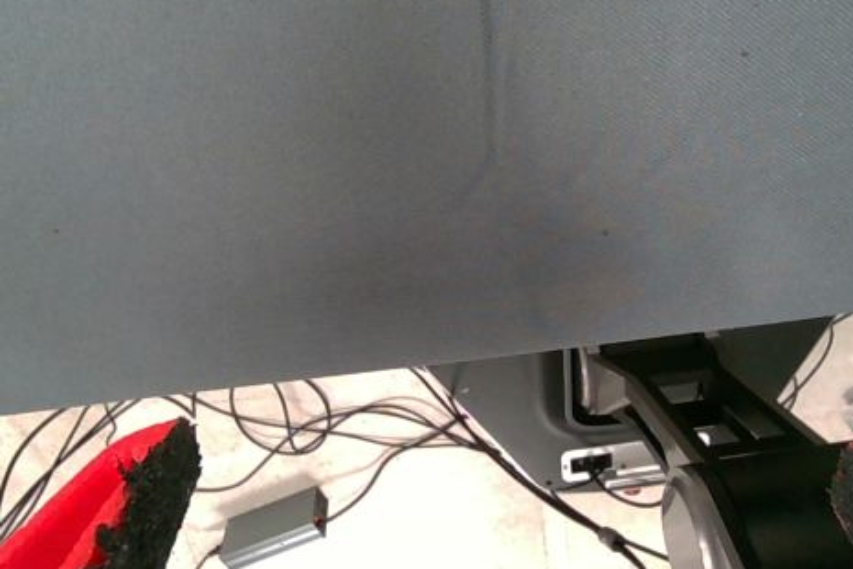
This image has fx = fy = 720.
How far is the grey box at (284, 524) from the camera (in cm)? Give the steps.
Real size ≈ 23.0 cm
Edges: (221, 548), (327, 508)
Size in pixels = √((327 − 221)² + (548 − 508)²) = 113 px
Distance from the camera = focal length × real size ÷ size in pixels = 720 × 23.0 ÷ 113 = 146.5 cm
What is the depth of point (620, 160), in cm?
20.7
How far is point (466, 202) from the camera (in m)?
0.210
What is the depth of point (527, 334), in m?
0.233
